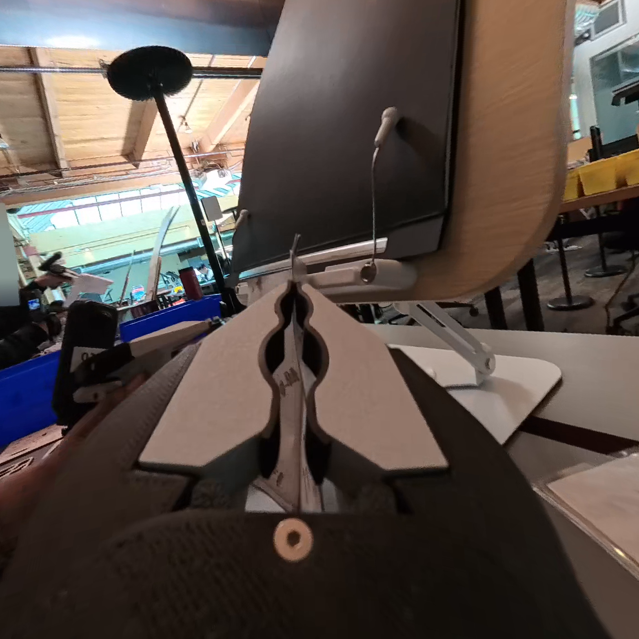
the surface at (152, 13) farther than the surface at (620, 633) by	1934 mm
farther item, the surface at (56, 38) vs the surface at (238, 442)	the surface at (56, 38)
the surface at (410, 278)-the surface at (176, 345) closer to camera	the surface at (410, 278)
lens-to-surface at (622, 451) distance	203 mm
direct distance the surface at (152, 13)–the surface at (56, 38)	633 mm
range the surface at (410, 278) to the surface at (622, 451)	159 mm
